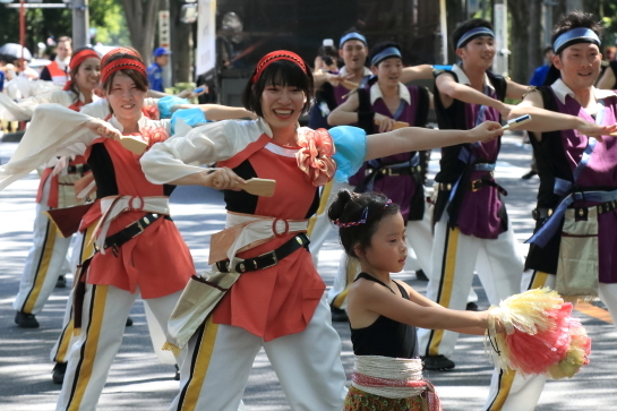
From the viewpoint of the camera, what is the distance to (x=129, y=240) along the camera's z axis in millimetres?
6567

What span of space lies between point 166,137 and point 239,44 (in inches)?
554

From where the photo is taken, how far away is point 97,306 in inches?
254

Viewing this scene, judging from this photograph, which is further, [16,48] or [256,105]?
[16,48]

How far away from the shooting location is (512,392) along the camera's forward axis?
6452 millimetres

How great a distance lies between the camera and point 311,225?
1054 centimetres

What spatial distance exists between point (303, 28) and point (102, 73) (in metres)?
13.7

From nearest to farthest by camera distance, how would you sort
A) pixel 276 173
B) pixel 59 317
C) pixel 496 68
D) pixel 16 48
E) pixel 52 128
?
1. pixel 276 173
2. pixel 52 128
3. pixel 59 317
4. pixel 16 48
5. pixel 496 68

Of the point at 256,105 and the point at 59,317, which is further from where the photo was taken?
the point at 59,317

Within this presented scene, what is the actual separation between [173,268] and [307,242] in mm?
1310

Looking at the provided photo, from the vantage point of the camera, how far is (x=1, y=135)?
34.1m

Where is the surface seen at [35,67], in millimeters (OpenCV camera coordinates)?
(-8060, -4080, 41107)

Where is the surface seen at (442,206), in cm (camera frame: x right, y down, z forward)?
(81, 1, 835)

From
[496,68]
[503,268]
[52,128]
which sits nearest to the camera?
[52,128]

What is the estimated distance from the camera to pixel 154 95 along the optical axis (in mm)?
8823

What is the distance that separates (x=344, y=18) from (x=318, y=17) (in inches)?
14.9

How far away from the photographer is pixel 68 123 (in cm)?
627

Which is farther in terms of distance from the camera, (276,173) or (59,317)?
(59,317)

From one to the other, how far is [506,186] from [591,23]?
1338cm

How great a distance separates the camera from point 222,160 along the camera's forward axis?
5.26 metres

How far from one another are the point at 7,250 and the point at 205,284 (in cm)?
900

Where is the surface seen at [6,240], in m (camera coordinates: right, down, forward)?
(-3.21, 0.37, 14.78)

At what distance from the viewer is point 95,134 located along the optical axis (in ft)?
20.9
